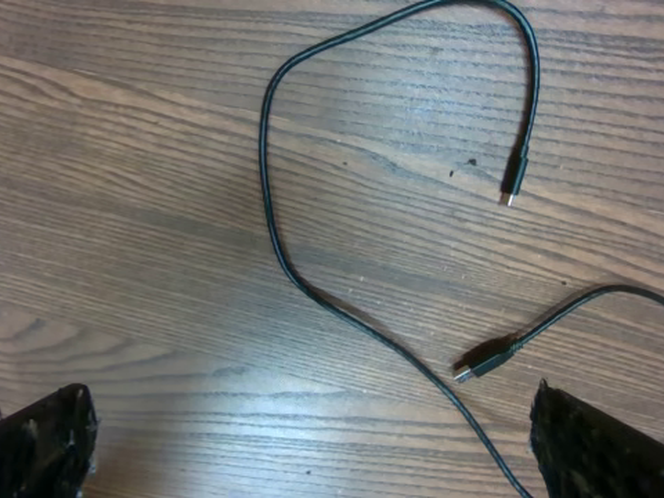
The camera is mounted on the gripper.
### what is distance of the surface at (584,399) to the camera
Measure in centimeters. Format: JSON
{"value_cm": 31.1}

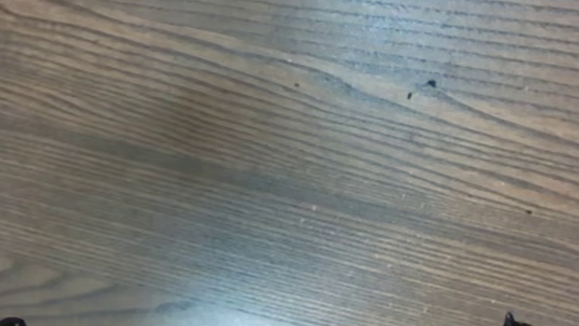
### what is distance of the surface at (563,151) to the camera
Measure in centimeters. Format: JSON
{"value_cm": 28.7}

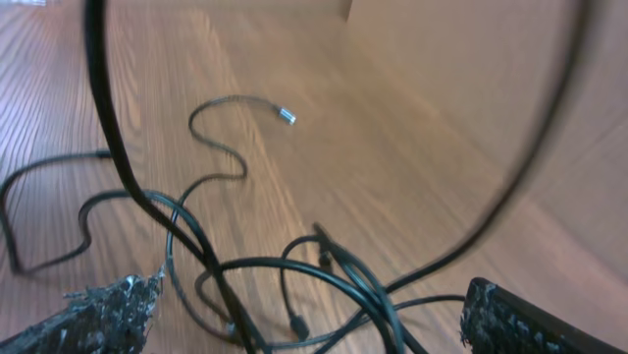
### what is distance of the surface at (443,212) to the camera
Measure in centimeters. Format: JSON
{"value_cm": 43.6}

